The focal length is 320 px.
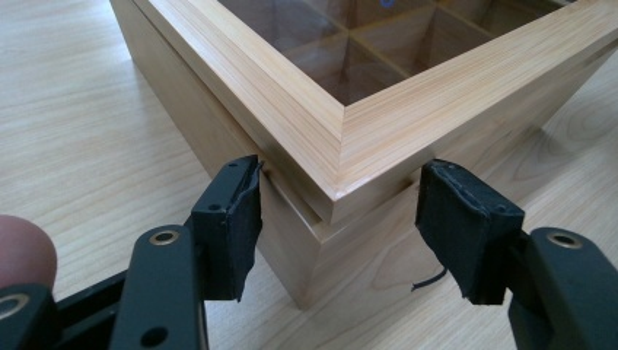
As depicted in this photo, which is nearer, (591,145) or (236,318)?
(236,318)

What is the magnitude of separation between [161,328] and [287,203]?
5.1cm

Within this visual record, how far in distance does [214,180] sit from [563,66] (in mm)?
148

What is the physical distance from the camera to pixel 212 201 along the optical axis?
7.2cm

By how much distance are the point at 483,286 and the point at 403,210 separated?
0.056 m

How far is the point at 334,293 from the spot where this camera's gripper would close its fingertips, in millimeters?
65

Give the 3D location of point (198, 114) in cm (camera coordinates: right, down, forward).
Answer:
(-5.4, -3.0, 15.4)

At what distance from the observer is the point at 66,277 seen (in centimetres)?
14.6

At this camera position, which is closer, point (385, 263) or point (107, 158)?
point (385, 263)

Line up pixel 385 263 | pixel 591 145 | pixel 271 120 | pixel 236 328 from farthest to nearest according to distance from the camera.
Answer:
pixel 591 145
pixel 385 263
pixel 236 328
pixel 271 120

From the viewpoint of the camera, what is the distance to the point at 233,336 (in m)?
0.139

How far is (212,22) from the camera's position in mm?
124

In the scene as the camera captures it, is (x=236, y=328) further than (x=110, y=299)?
Yes

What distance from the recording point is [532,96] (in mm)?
138

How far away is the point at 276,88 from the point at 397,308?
0.119 m

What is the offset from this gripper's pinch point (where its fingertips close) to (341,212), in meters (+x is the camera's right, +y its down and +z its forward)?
(-0.001, 0.002, -0.033)

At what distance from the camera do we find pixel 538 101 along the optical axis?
16.0 cm

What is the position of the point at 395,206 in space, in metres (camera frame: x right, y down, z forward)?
(0.030, 0.011, 0.110)

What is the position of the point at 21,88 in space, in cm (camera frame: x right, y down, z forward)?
(-19.8, -6.0, 21.6)

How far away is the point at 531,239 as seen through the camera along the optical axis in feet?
0.210

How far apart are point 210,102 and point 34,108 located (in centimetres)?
16.4

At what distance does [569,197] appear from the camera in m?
0.206

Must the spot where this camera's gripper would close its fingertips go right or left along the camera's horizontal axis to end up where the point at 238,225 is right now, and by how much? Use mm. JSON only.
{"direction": "left", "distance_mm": 26}

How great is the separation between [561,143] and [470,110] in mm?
198

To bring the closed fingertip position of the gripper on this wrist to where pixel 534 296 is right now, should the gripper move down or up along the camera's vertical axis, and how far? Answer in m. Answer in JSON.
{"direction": "down", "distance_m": 0.017}

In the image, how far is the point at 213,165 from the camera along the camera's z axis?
0.566ft

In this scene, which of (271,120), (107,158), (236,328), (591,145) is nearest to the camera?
(271,120)
